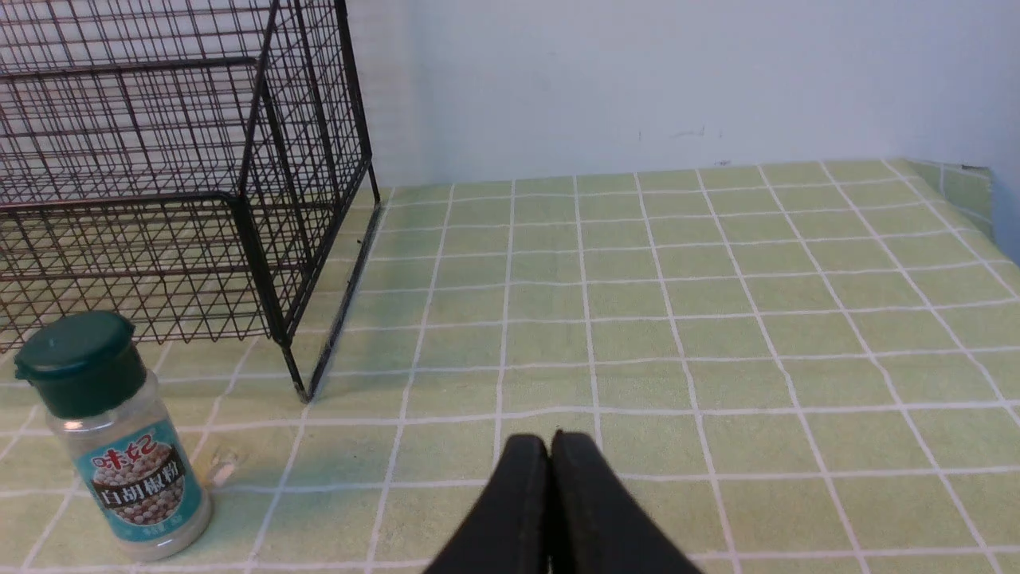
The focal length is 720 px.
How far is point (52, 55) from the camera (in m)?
0.516
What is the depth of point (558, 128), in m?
0.558
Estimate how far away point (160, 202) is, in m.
0.305
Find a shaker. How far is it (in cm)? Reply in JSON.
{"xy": [119, 438], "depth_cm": 26.9}
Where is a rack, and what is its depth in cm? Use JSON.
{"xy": [183, 174], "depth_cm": 57.0}
